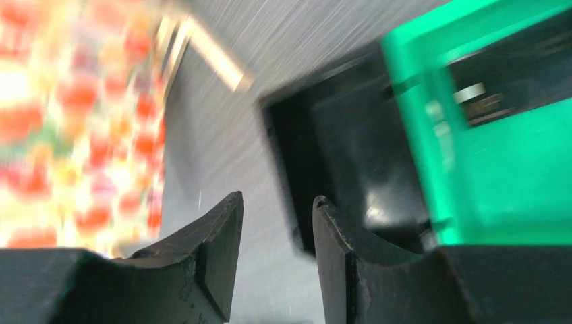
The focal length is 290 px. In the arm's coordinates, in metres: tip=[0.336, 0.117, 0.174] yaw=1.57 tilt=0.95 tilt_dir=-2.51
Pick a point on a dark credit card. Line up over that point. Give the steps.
Dark credit card: at (513, 77)
Where the gripper would land: (384, 164)
Offset right in the picture ≈ 0.088 m
Offset up in the picture ≈ 0.070 m
Picture right, in the arm's axes = (cos(yaw), sin(yaw)) = (cos(1.57), sin(1.57)) = (0.001, 1.000)
Picture up, in the arm's axes = (-sin(yaw), cos(yaw)) = (-1.000, 0.001)
Move = offset right × picture right + offset up × picture up = 0.088 × (0.001, 1.000) + 0.070 × (-1.000, 0.001) = (-0.070, 0.088) m
Target = tip + move = (0.336, 0.117) + (-0.070, 0.088) = (0.266, 0.205) m
Distance to move = √((-0.070)² + 0.088²) = 0.112 m
Lined up before the move (within 0.02 m)? 0.112 ≥ 0.02, so no
